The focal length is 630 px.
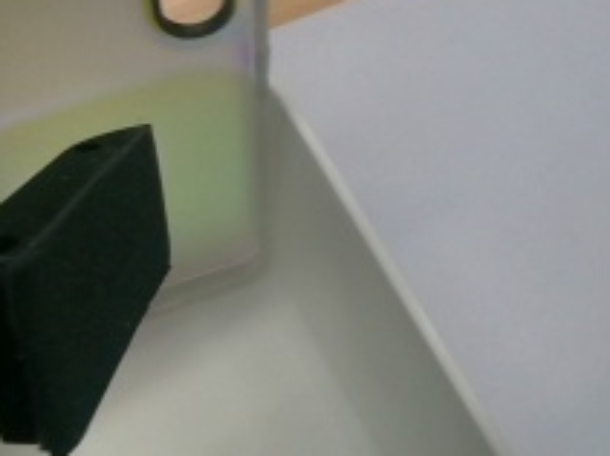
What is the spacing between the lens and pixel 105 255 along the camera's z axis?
88 mm

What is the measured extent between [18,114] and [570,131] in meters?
0.224

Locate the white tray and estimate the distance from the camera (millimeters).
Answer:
(397,347), 148 millimeters

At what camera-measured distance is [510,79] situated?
0.281m

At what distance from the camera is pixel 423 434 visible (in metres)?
0.160

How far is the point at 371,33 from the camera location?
0.942 feet

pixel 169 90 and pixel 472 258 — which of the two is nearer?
pixel 169 90

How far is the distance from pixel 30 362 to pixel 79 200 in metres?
0.020

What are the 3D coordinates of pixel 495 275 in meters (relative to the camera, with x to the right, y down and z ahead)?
(0.075, 0.019, 0.239)

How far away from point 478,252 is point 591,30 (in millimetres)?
143

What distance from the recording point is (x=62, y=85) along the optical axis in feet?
0.449

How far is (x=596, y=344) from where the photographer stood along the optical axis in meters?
0.229

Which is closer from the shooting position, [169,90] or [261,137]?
[169,90]

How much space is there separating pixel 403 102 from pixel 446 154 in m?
0.031

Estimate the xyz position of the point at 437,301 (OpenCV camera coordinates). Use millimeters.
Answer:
(50, 28, 233)

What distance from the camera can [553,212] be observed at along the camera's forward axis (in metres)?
0.253

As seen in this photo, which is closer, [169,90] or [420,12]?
[169,90]

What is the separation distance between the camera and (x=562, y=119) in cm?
27.3
